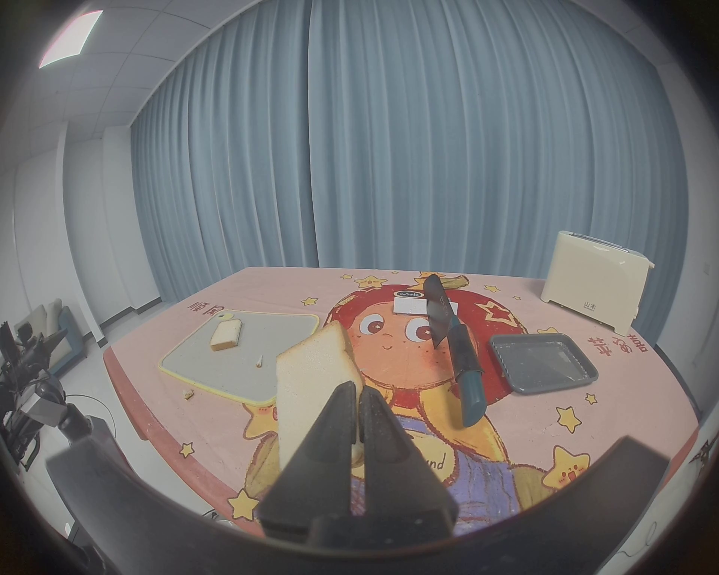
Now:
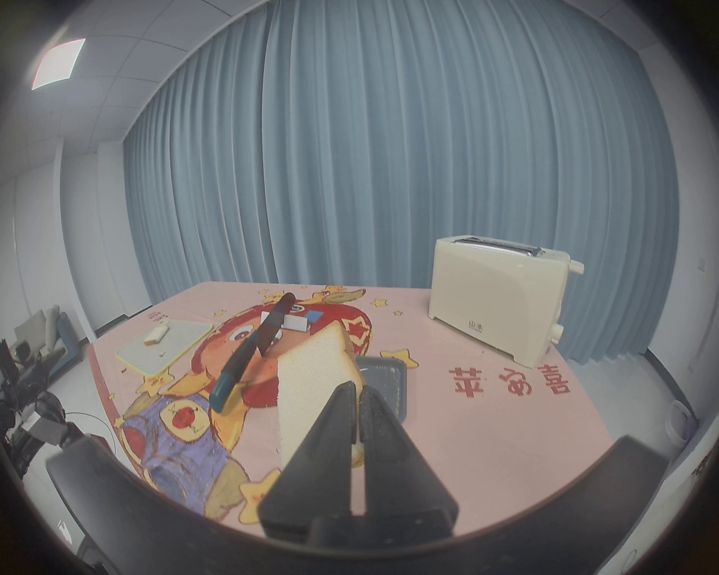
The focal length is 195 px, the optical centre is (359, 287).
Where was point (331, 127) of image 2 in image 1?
[389, 110]
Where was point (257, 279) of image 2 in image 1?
[292, 268]
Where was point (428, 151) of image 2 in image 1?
[486, 146]
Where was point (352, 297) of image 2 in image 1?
[461, 282]
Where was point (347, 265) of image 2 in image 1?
[399, 255]
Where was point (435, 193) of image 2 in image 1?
[491, 187]
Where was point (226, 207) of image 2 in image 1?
[257, 190]
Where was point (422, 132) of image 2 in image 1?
[481, 126]
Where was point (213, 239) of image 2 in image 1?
[239, 224]
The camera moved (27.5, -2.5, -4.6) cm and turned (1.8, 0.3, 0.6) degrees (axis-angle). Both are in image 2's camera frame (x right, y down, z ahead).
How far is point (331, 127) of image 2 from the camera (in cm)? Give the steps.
In image 1: (389, 110)
Lens distortion: too large to triangulate
Depth ~ 81.6 cm
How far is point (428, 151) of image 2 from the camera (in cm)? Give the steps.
In image 1: (486, 146)
Lens distortion: too large to triangulate
Depth ~ 76.5 cm
